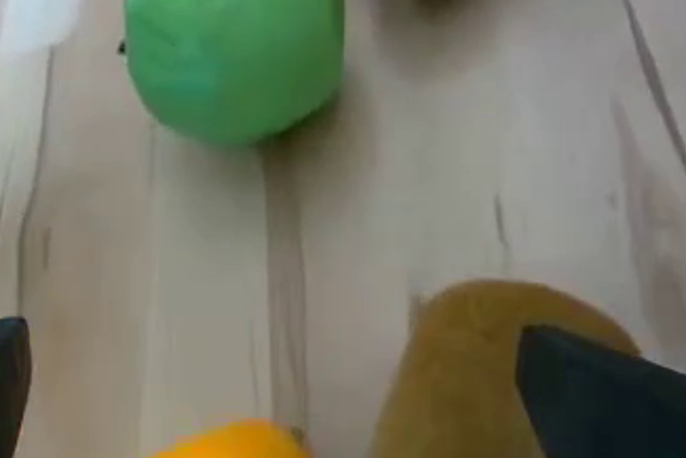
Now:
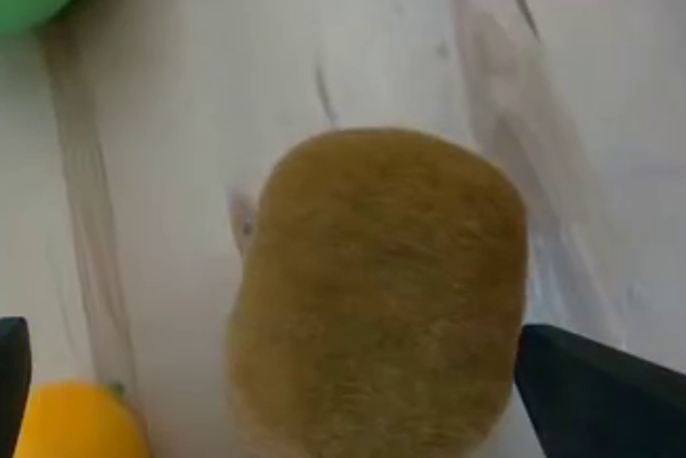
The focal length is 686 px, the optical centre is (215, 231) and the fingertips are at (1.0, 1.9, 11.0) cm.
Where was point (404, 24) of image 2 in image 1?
[577, 174]
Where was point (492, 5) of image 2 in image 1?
[661, 166]
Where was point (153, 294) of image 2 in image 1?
[330, 363]
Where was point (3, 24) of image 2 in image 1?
[244, 132]
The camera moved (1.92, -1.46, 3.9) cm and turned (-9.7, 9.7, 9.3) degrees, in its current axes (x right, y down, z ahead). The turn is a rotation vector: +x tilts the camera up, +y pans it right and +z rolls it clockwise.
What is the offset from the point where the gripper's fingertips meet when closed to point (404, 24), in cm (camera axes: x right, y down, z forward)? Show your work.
Same point in image 1: (577, 174)
Lens distortion: small, but there's too little parallax to triangulate reliably
Depth ≈ 18.3 cm
Right of the camera = (x − centre x) × depth / focal length = (404 − 215) × 18.3 / 686 = 5.0 cm
Down from the camera = (y − centre y) × depth / focal length = (24 − 231) × 18.3 / 686 = -5.5 cm
Offset = (right, down, depth) − fingertips = (5.0, -5.5, 18.3) − (1.0, 1.9, 11.0) = (4.0, -7.4, 7.3) cm
Between the fingers? no
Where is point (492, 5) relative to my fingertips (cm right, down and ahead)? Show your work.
Same point in image 1: (661, 166)
Lens distortion: small
Corrected for the turn = (661, 166) rotated by (9.7, -9.7, -9.3) degrees = (500, -2)
Shift in x = 500 − 492 = 8 px, too small to triangulate
Depth ≈ 17.9 cm
Right of the camera = (x − centre x) × depth / focal length = (492 − 215) × 17.9 / 686 = 7.2 cm
Down from the camera = (y − centre y) × depth / focal length = (5 − 231) × 17.9 / 686 = -5.9 cm
Offset = (right, down, depth) − fingertips = (7.2, -5.9, 17.9) − (1.0, 1.9, 11.0) = (6.2, -7.8, 6.9) cm
Between the fingers? no
